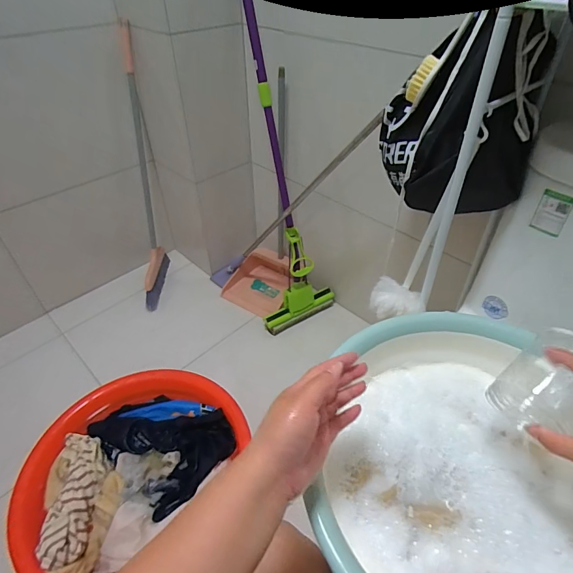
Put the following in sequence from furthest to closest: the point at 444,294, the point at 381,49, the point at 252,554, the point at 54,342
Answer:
the point at 54,342 → the point at 381,49 → the point at 444,294 → the point at 252,554

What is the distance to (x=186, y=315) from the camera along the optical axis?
1440 millimetres

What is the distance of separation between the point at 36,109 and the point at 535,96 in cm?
158.0

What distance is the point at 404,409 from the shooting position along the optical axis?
1.683 feet

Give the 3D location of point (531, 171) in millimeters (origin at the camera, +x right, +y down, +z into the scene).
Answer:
(394, -185, 613)

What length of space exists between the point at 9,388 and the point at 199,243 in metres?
0.766

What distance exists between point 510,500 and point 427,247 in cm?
40.3

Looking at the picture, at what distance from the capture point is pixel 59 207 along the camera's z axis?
137.6 cm

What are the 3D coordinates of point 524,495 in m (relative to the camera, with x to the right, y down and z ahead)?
(0.270, 0.237, 0.432)

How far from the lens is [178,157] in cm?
133.2

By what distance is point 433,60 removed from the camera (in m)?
0.570

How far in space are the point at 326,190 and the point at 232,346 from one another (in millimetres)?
672

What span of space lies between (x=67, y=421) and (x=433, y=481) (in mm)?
807

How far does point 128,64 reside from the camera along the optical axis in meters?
1.229

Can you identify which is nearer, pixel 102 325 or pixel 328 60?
pixel 328 60

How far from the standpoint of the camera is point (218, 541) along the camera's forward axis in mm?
268

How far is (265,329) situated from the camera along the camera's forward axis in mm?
1289

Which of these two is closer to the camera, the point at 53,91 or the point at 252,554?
the point at 252,554

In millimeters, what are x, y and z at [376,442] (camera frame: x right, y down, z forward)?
(112, 195, 476)

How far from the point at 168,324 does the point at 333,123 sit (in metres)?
0.917

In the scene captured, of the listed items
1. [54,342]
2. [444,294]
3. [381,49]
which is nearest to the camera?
[444,294]

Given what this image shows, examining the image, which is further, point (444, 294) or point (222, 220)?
point (222, 220)

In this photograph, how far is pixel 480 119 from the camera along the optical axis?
20.76 inches
